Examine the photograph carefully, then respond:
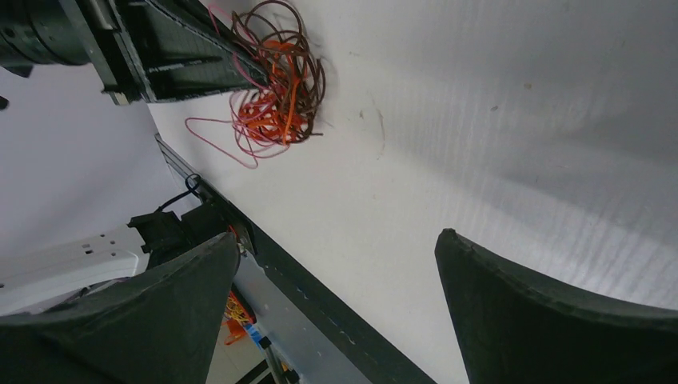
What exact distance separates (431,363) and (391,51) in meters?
0.257

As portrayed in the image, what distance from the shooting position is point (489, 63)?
0.468 ft

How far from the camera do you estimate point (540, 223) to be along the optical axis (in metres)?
0.159

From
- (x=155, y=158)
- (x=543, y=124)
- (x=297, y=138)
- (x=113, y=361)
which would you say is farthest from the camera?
(x=155, y=158)

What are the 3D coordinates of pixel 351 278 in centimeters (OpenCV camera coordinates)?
(1.2, 8.2, 34.0)

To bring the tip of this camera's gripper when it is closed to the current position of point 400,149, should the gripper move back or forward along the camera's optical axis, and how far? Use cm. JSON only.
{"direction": "forward", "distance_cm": 5.5}

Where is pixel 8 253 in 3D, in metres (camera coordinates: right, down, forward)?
(-0.659, 0.116, 0.681)

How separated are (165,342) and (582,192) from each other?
0.513ft

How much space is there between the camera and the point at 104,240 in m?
0.497

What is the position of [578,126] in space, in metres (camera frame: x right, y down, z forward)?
(0.090, -0.026, 0.129)

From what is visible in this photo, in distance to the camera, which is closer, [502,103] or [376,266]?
[502,103]

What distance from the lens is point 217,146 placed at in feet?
1.510

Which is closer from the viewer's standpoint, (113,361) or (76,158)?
(113,361)

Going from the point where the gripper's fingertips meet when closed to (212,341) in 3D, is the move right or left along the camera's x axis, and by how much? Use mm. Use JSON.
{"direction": "left", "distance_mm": 43}

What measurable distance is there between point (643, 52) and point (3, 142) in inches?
33.33

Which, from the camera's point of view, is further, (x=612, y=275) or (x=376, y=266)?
(x=376, y=266)

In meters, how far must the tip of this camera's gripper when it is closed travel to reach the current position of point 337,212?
0.150

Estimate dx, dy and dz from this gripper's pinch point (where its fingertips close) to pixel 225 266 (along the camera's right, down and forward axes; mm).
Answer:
(-42, 9, -19)

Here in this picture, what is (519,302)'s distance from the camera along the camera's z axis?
0.265ft

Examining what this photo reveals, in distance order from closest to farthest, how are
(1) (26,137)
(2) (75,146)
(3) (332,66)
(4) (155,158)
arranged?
(3) (332,66) < (1) (26,137) < (2) (75,146) < (4) (155,158)

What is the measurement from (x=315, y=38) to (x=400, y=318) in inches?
9.25

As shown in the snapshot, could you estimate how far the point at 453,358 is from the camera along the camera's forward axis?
26.7 centimetres

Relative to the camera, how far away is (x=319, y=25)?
0.681 feet

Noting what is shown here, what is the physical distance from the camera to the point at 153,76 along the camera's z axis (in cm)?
23.2

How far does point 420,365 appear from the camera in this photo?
31.7 cm

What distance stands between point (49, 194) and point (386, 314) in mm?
729

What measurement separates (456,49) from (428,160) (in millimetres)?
61
